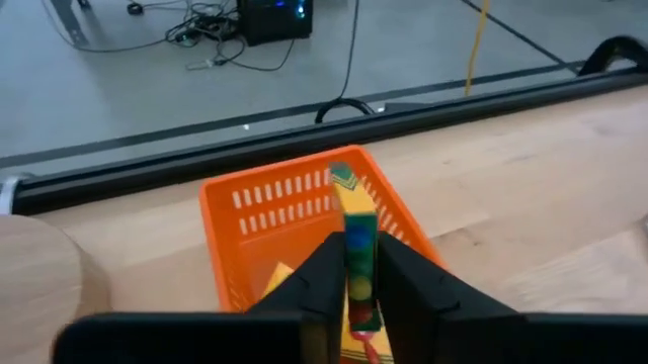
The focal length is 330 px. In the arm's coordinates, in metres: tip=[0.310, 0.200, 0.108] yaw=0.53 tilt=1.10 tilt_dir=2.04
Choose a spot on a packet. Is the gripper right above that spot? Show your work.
Packet: at (353, 243)
Spot straight below the gripper: (357, 242)
Gap right in the image ≈ -0.005 m
Gap up in the image ≈ -0.010 m
Image right, in the arm's axes = (cos(yaw), sin(yaw)) = (cos(0.53), sin(0.53)) = (0.863, 0.506)
Image up, in the arm's axes = (-sin(yaw), cos(yaw)) = (-0.506, 0.863)
Move = gap right × image right + gap up × image up = -0.005 × (0.863, 0.506) + (-0.010) × (-0.506, 0.863) = (0.001, -0.011) m
New position = tip + move = (0.310, 0.200) + (0.001, -0.011) = (0.311, 0.189) m
Distance to move = √(0.001² + (-0.011)²) = 0.011 m
Lined up (within 0.02 m)? 0.011 < 0.02, so yes
